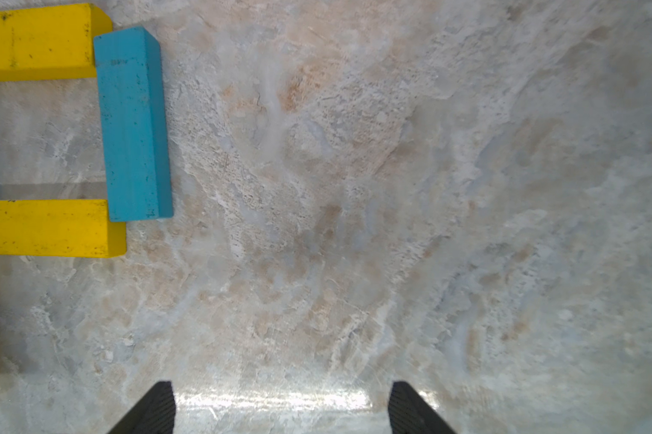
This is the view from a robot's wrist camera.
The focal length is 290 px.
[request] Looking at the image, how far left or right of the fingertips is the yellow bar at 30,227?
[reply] Should be 14.4cm to the left.
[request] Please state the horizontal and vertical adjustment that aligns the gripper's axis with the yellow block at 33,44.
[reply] Move 13.7cm to the left and 10.5cm up to align with the yellow block at 33,44.
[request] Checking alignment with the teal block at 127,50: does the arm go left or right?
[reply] Left.
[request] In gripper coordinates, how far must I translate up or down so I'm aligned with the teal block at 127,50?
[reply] The up/down move of the end effector in its own frame that lines it up with the teal block at 127,50 is 10.0cm up.
